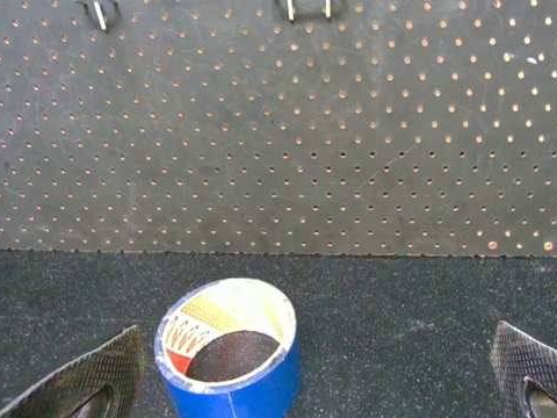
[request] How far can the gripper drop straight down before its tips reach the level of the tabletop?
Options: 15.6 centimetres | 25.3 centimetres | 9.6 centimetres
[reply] 15.6 centimetres
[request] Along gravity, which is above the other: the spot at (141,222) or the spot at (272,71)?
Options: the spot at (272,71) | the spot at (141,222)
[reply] the spot at (272,71)
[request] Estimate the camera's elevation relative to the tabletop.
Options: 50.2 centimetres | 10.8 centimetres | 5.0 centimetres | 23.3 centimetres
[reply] 23.3 centimetres
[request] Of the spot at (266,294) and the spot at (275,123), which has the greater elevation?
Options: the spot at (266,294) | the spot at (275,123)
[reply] the spot at (275,123)
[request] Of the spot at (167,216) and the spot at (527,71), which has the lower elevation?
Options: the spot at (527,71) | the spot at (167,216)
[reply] the spot at (167,216)
